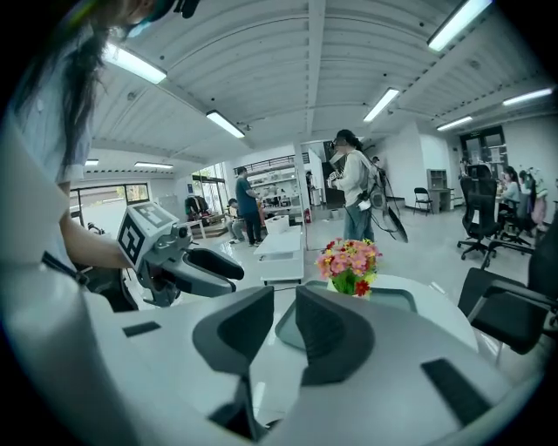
[request] The flower near (349, 264) or the point at (281, 111): which one is nearer the camera?
1: the point at (281, 111)
2: the flower near (349, 264)
[reply] 2: the flower near (349, 264)
[request] Which lies at the greater depth: the point at (209, 233) or the point at (316, 325)?
1: the point at (209, 233)
2: the point at (316, 325)
[reply] 1: the point at (209, 233)
[request] Give me the depth of the point at (343, 147).
1: 1.4 ft
2: 2.3 ft
3: 3.8 ft
[reply] 3: 3.8 ft
